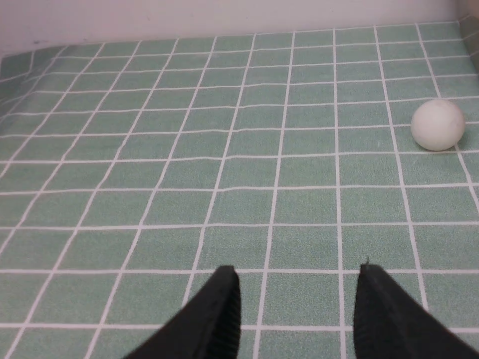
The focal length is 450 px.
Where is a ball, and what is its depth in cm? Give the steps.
Pixel: (437, 123)
Edge pixels: (437, 99), (437, 150)
Size in pixels = 150 - 99 = 51 px
Actual size ~ 4.0 cm
Distance = focal length * actual size / size in pixels = 450 * 4.0 / 51 = 35.3 cm
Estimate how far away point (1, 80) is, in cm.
52.9
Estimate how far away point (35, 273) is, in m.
0.307
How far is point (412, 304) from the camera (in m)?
0.093
